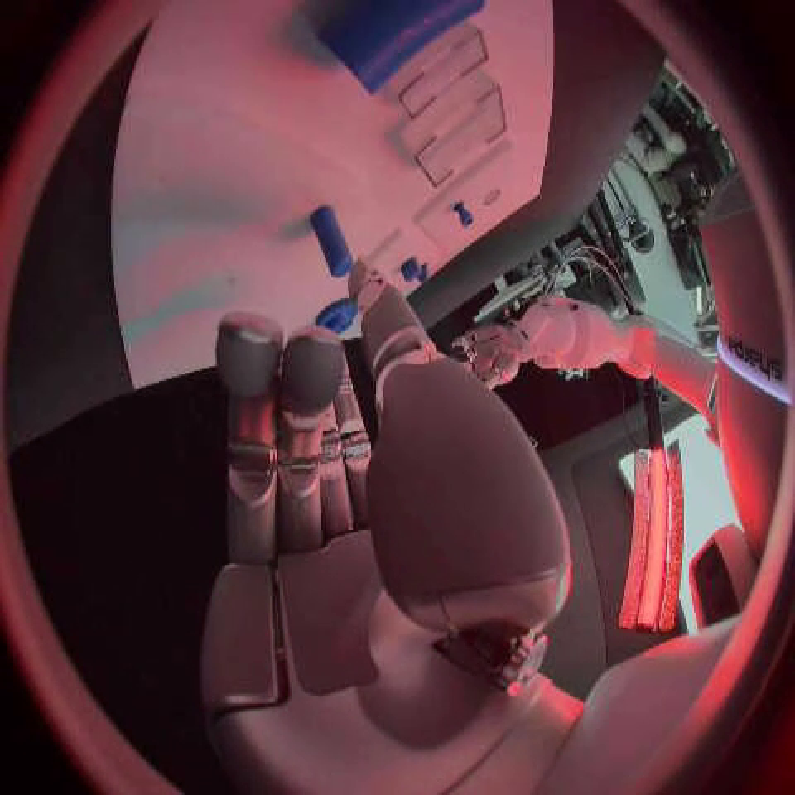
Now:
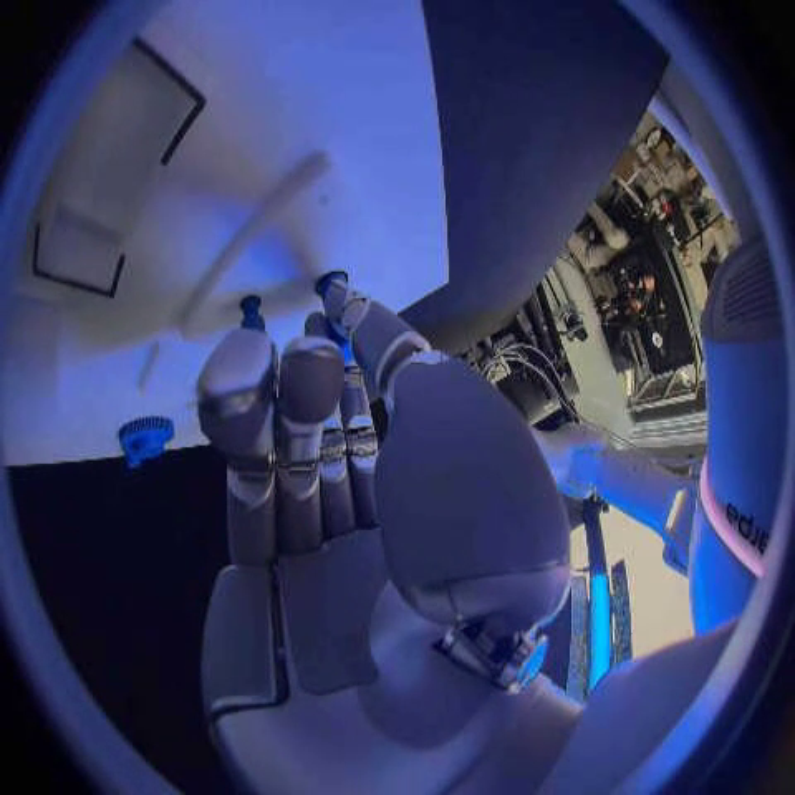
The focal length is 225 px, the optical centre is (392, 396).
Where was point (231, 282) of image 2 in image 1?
[456, 194]
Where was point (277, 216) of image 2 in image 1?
[486, 165]
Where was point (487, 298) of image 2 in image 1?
[560, 206]
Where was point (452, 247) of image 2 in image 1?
[544, 175]
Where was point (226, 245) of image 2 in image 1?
[463, 176]
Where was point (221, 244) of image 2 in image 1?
[461, 175]
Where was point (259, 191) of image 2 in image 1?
[484, 155]
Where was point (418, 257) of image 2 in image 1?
[527, 182]
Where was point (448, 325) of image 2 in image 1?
[532, 227]
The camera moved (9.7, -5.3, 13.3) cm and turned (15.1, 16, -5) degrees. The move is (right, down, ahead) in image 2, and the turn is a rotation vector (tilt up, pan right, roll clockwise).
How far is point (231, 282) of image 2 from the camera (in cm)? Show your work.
In image 1: (456, 194)
Lens distortion: too large to triangulate
Estimated depth ≈ 9.0 cm
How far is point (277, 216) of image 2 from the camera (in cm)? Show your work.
In image 1: (486, 165)
Lens distortion: too large to triangulate
Estimated depth ≈ 7.8 cm
